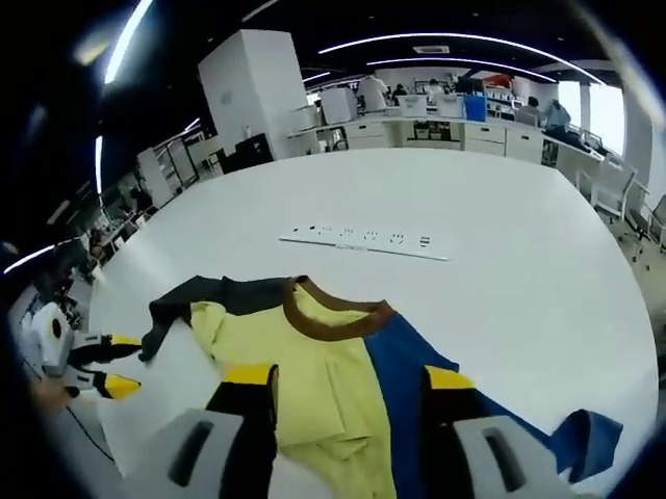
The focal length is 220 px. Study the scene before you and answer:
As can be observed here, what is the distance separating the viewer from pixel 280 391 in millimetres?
174

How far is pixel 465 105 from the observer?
4.486 ft

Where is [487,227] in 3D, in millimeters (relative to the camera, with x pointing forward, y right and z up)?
(302, 235, 63)

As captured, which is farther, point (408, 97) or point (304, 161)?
point (408, 97)

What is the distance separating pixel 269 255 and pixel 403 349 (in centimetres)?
27.3

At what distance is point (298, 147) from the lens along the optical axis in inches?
100.12

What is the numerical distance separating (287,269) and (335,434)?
24.3cm

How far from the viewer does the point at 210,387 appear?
0.619 feet

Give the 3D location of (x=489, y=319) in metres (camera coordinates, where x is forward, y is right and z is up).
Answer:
(0.196, 0.157, -0.059)

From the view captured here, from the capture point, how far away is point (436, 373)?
3.57 inches

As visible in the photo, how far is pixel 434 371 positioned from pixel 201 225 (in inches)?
28.56

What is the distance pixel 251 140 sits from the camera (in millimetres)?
2082

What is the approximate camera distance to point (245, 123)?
2126 mm

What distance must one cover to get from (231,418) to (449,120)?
212.2 cm

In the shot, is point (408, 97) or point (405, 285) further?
point (408, 97)

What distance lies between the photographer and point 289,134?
7.292 feet

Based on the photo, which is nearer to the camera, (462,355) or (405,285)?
(462,355)

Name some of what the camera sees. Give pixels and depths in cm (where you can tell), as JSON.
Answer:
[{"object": "garment", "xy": [311, 364], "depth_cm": 19.1}, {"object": "grey sleeve", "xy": [198, 296]}, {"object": "long white strip", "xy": [370, 239], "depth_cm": 33.7}]
